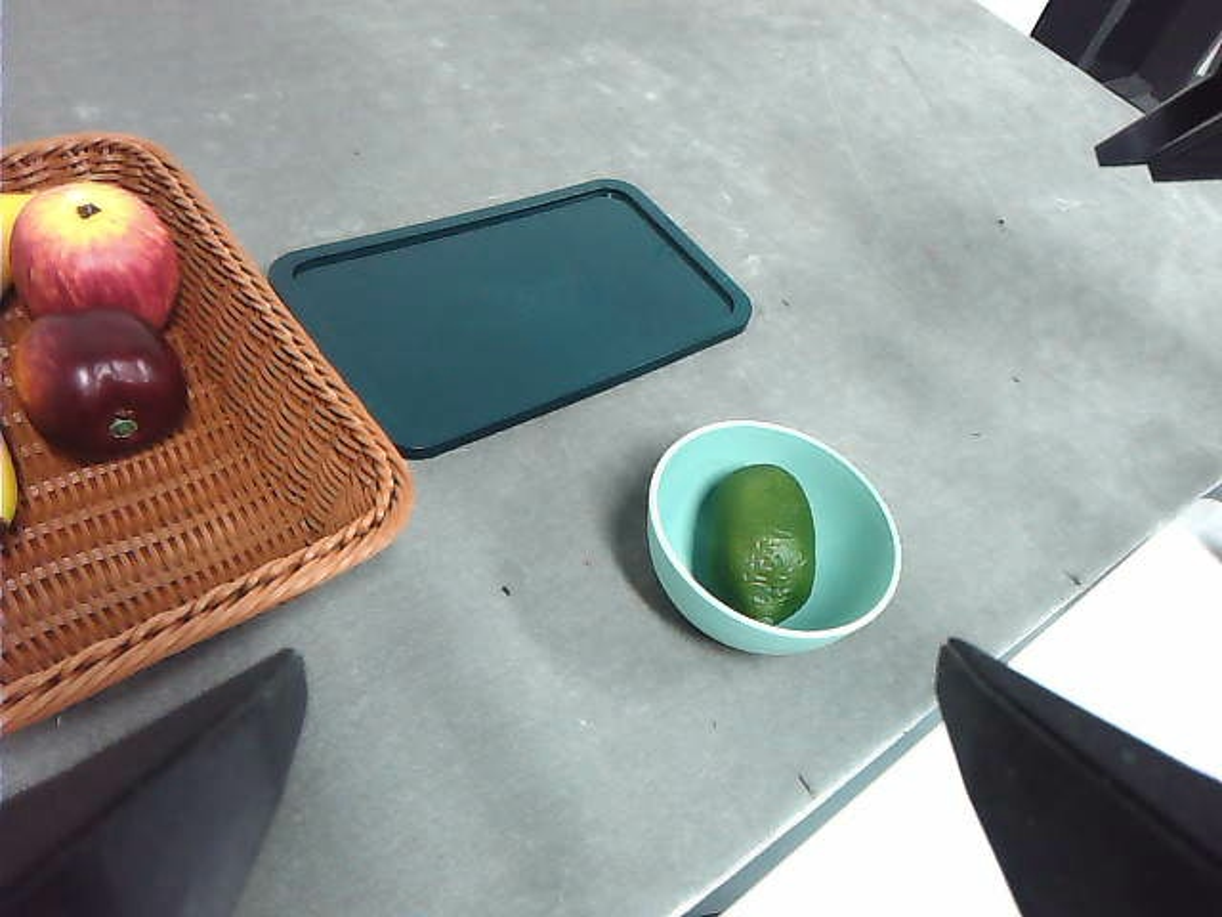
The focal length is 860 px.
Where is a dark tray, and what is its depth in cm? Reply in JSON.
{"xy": [506, 308], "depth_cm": 51.8}
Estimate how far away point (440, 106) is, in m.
0.64
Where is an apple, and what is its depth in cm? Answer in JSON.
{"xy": [94, 251], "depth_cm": 38.2}
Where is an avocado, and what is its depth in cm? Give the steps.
Location: (764, 541)
Endpoints: (694, 544), (814, 544)
Size in the image = 814 − 694 = 120 px
Physical size ≈ 5.7 cm
Distance from the camera = focal length × physical size ÷ size in the image = 860 × 5.7 ÷ 120 = 40.9 cm
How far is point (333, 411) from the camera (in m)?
0.37
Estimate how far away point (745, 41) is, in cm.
82.0
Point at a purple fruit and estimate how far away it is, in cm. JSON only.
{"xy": [102, 379], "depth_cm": 35.6}
